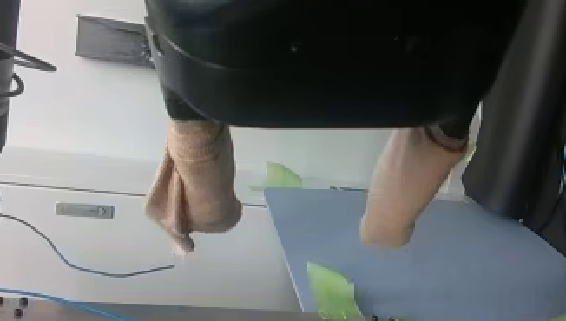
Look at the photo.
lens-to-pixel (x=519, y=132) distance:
4 ft
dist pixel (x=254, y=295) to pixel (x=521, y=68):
3 ft
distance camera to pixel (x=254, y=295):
4 ft
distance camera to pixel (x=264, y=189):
4 ft
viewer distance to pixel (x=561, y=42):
4 ft
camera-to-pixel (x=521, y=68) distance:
4 ft
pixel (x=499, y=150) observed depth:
4 ft
